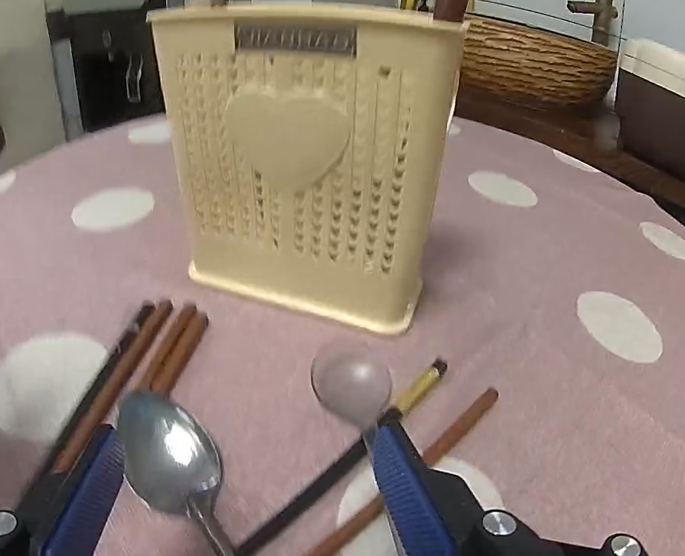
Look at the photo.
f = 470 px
**Question:** For the spot at (246, 24) and the spot at (70, 479), which is farther from the camera? Tell me briefly.
**Answer:** The farther one is the spot at (246, 24).

**Question:** Which sits in front relative to the camera, the spot at (565, 525) or the spot at (30, 40)? Tell me briefly.
**Answer:** The spot at (565, 525), by the look of it.

**Question:** How far does the camera sit from the spot at (592, 175)? Tell me briefly.
**Answer:** 50 cm.

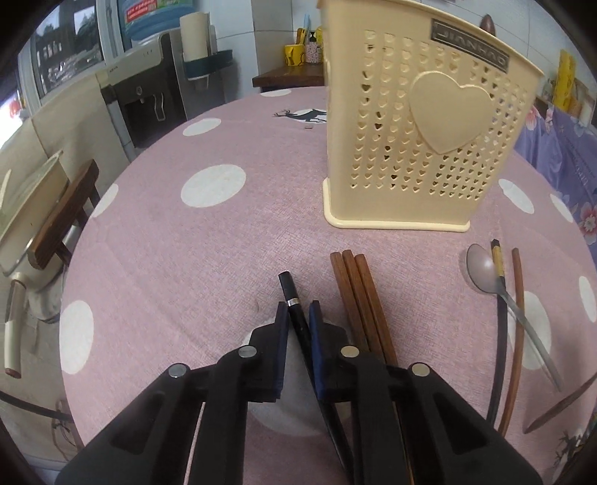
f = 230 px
**Question:** For the spot at (423, 168) and the spot at (219, 145), which is farther from the camera? Tell me briefly.
**Answer:** The farther one is the spot at (219, 145).

**Question:** Which sits in front relative to the camera, the spot at (156, 221) or the spot at (265, 248)? Tell me briefly.
**Answer:** The spot at (265, 248), by the look of it.

**Question:** How far does the camera sit from the spot at (293, 334)? Tell me briefly.
**Answer:** 12 cm.

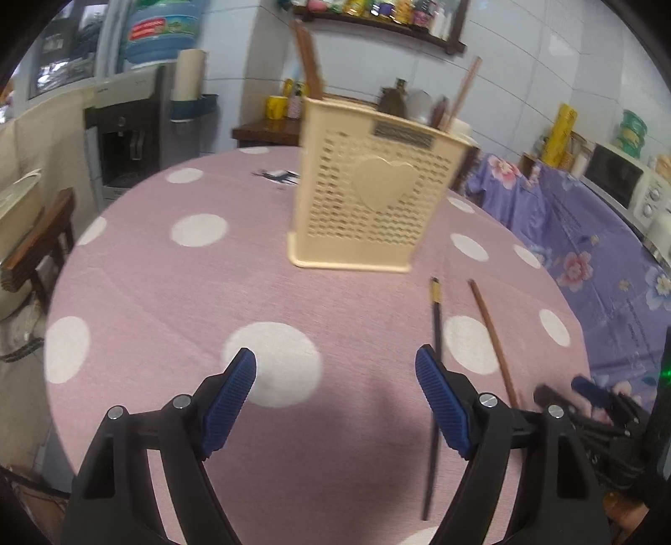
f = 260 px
**Question:** For the spot at (458, 316) and the spot at (287, 201), which is farther from the camera? Tell me briefly.
**Answer:** The farther one is the spot at (287, 201).

**Question:** Which sits in front relative to the camera, the spot at (459, 479) or the spot at (400, 314)? Tell me briefly.
**Answer:** The spot at (459, 479), by the look of it.

**Question:** How far does the camera sit from the spot at (314, 498)? Tell me briefly.
**Answer:** 11 cm.

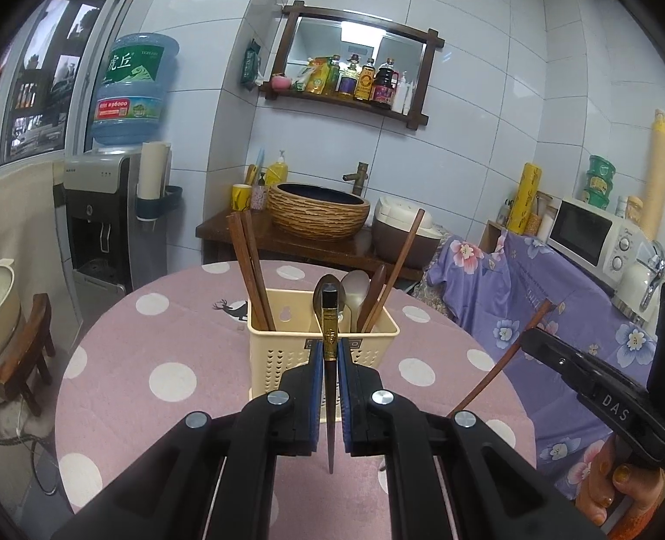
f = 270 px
**Question:** For the spot at (421, 425) and the spot at (510, 184), which is farther from the camera? Tell me briefly.
**Answer:** The farther one is the spot at (510, 184).

**Question:** Which sits in front relative to the camera, the spot at (340, 132) or the spot at (320, 470)? Tell me briefly.
**Answer:** The spot at (320, 470), by the look of it.

**Question:** How far does the camera sit from the spot at (120, 346)? Tell me briefly.
**Answer:** 30 cm.

